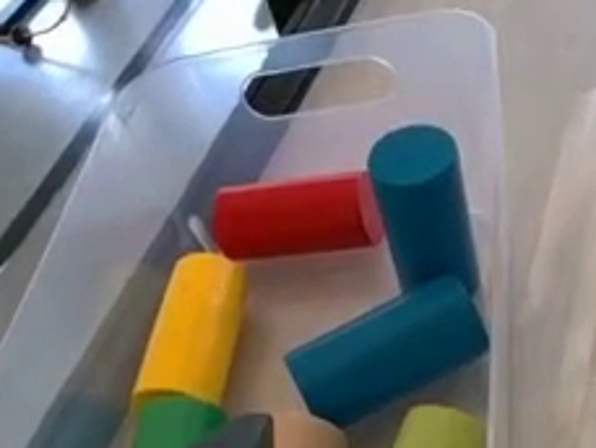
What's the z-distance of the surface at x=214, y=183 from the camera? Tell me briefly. Roughly 370 millimetres.
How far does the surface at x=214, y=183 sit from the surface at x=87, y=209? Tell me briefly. About 78 millimetres, straight-line.
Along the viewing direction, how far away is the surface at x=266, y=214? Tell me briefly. Maybe 325 millimetres.
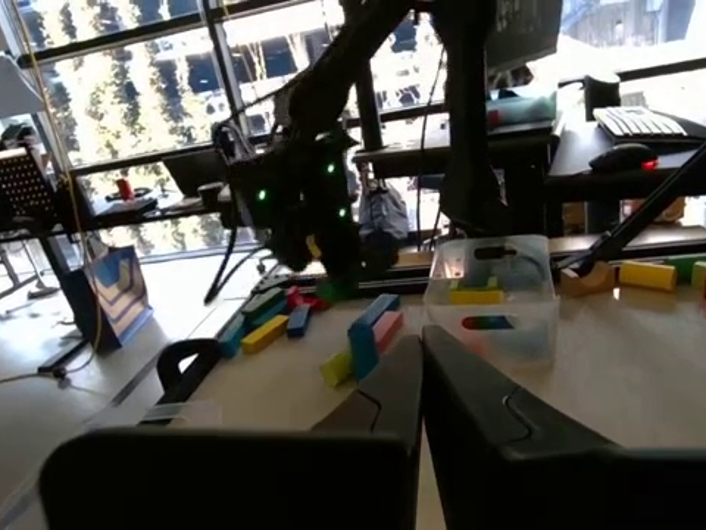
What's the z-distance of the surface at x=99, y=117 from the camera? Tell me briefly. Roughly 3447 millimetres.
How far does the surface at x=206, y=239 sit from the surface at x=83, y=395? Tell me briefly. About 1506 millimetres, straight-line.
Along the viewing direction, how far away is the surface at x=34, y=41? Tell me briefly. Maybe 3335 millimetres.
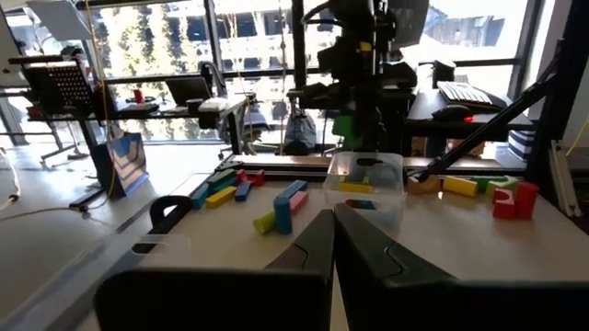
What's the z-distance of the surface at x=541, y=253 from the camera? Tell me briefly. Roughly 445 millimetres.
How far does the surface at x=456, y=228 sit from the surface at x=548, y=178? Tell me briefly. About 249 millimetres, straight-line.
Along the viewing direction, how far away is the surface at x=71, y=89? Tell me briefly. Maybe 2029 millimetres.
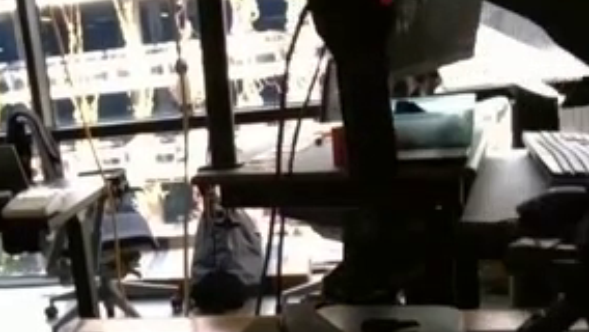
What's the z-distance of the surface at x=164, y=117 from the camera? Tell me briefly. Roughly 3353 millimetres.
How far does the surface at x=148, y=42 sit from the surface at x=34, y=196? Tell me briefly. About 1423 millimetres, straight-line.
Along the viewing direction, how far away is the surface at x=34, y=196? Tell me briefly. Maybe 2062 millimetres.
